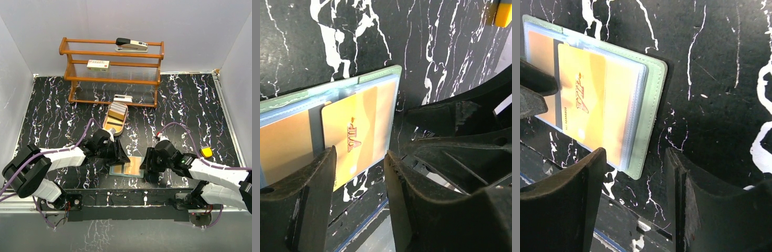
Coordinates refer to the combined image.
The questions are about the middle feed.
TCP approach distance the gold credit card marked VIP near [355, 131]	2.7 centimetres
